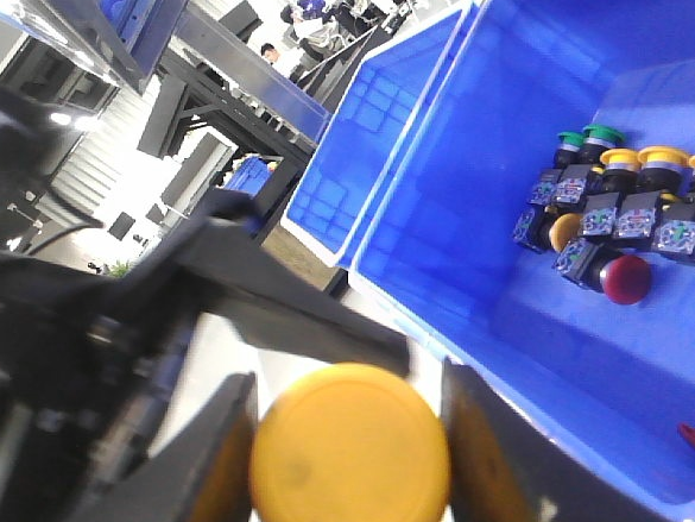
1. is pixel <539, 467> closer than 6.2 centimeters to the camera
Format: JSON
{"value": false}
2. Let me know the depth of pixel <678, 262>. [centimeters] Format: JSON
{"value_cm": 43.0}
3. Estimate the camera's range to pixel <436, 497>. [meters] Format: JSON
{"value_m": 0.102}
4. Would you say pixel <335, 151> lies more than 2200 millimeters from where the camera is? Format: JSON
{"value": false}
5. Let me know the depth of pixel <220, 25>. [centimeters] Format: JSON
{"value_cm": 96.2}
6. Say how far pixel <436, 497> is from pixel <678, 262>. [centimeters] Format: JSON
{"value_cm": 40.1}
